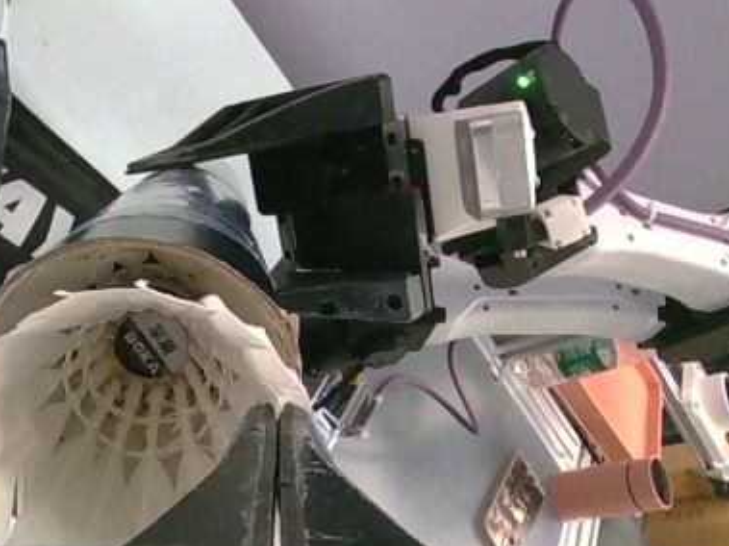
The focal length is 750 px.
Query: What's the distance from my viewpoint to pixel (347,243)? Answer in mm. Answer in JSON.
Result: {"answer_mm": 384}
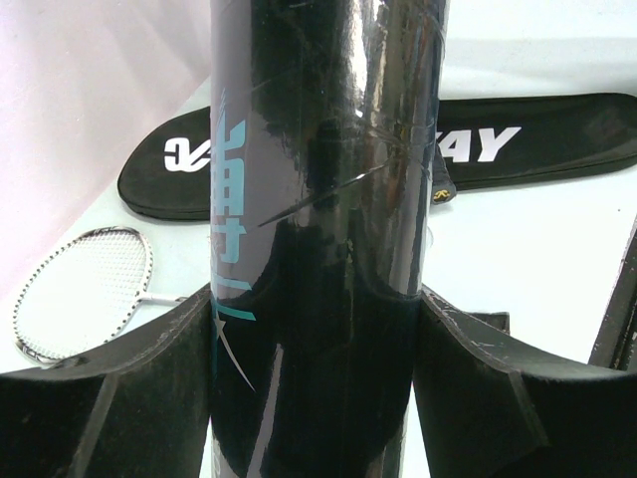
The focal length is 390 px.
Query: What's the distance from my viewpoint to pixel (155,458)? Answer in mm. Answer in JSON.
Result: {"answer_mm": 86}
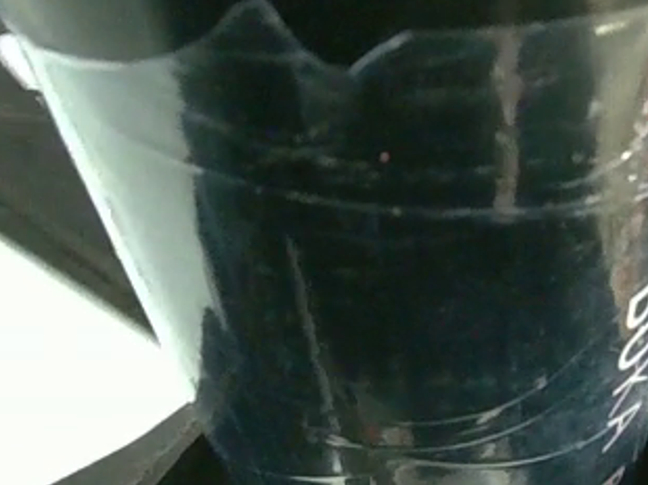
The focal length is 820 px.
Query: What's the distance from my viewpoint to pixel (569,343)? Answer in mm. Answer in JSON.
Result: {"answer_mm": 74}
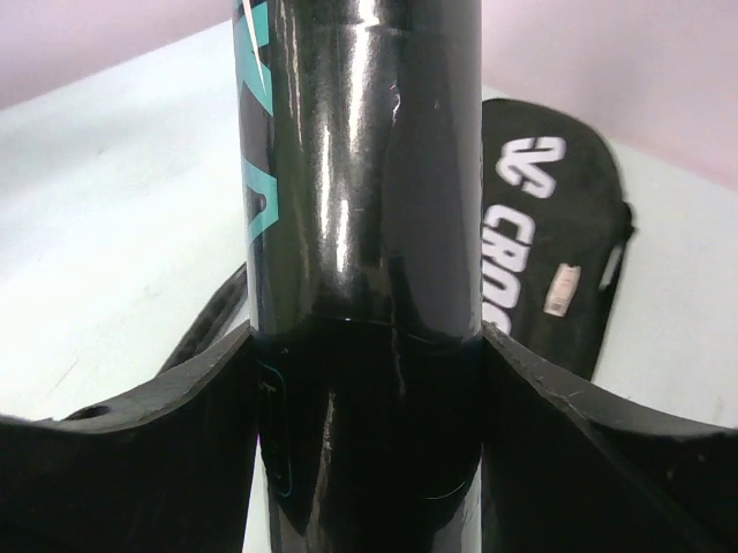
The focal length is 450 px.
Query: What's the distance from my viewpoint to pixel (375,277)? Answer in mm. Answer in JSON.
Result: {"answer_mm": 97}
